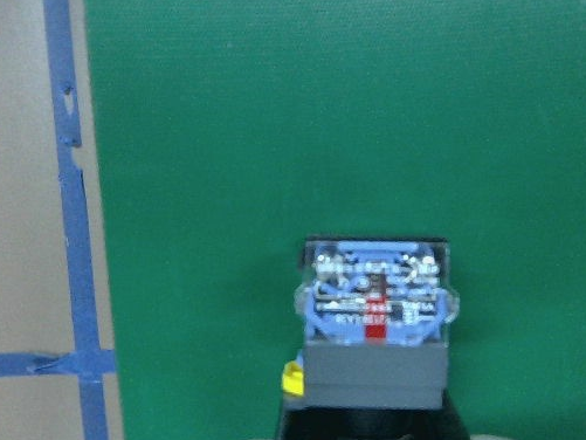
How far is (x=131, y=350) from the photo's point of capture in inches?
6.03

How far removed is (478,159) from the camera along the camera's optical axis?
0.144 meters

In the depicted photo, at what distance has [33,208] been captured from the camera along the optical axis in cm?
22.3

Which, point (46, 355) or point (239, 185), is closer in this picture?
point (239, 185)

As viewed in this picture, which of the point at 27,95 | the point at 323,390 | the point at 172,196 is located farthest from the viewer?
the point at 27,95

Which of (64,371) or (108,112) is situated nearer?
(108,112)

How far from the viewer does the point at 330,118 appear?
0.477ft

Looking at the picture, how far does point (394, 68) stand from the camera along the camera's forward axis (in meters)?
0.143

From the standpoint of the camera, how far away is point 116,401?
8.96 inches

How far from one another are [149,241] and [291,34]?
0.068 meters

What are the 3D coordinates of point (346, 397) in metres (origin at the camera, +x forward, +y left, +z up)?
(0.128, -0.013, -0.042)

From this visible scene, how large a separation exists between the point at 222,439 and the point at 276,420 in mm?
16

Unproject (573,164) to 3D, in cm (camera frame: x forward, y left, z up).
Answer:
(14.2, -7.5, 1.5)

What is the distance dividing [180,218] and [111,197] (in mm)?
19

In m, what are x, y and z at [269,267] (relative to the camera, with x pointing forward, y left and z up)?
(0.150, 0.006, -0.013)

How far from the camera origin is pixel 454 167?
0.144 m

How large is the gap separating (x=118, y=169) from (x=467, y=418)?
0.387ft

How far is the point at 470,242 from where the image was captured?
146 mm

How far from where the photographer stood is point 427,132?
0.144 metres

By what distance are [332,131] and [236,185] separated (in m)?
0.030

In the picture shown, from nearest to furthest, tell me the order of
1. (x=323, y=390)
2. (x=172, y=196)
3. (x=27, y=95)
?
(x=323, y=390), (x=172, y=196), (x=27, y=95)

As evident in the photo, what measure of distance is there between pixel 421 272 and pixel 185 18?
0.090 m

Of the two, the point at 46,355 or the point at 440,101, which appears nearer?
the point at 440,101
